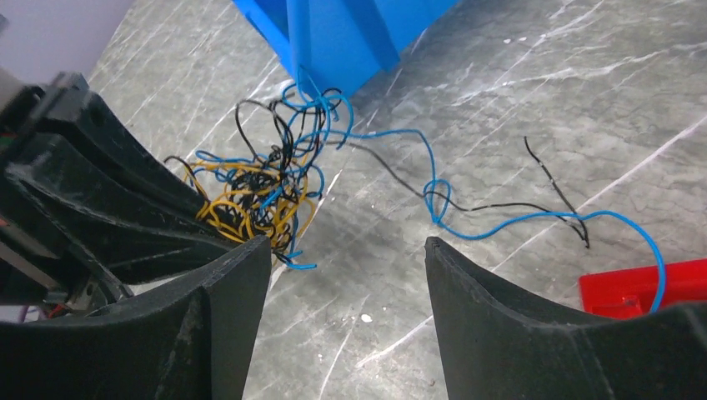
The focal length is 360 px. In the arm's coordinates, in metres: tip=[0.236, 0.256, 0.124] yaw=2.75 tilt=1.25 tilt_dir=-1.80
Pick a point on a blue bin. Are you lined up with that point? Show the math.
Blue bin: at (342, 37)
Going straight down, the gripper lands at: (427, 276)
Gap right in the image ≈ -0.028 m
Gap up in the image ≈ 0.154 m
Image right, in the arm's axes = (cos(yaw), sin(yaw)) = (cos(2.75), sin(2.75)) = (-0.924, 0.382)
Image up, in the arm's axes = (-sin(yaw), cos(yaw)) = (-0.382, -0.924)
Move = gap right × image right + gap up × image up = -0.028 × (-0.924, 0.382) + 0.154 × (-0.382, -0.924) = (-0.033, -0.153) m
New position = tip + move = (0.236, 0.256) + (-0.033, -0.153) = (0.203, 0.103) m
Length of the move = √((-0.033)² + (-0.153)²) = 0.157 m
Lined up (within 0.02 m)? 0.157 ≥ 0.02, so no
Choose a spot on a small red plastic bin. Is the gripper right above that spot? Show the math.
Small red plastic bin: at (617, 292)
Going straight down, the gripper lands at: (427, 276)
Gap right in the image ≈ 0.100 m
Gap up in the image ≈ -0.017 m
Image right, in the arm's axes = (cos(yaw), sin(yaw)) = (cos(2.75), sin(2.75)) = (-0.924, 0.382)
Image up, in the arm's axes = (-sin(yaw), cos(yaw)) = (-0.382, -0.924)
Move = gap right × image right + gap up × image up = 0.100 × (-0.924, 0.382) + (-0.017) × (-0.382, -0.924) = (-0.086, 0.054) m
New position = tip + move = (0.236, 0.256) + (-0.086, 0.054) = (0.150, 0.310) m
Length of the move = √((-0.086)² + 0.054²) = 0.102 m
Lined up (within 0.02 m)? 0.102 ≥ 0.02, so no
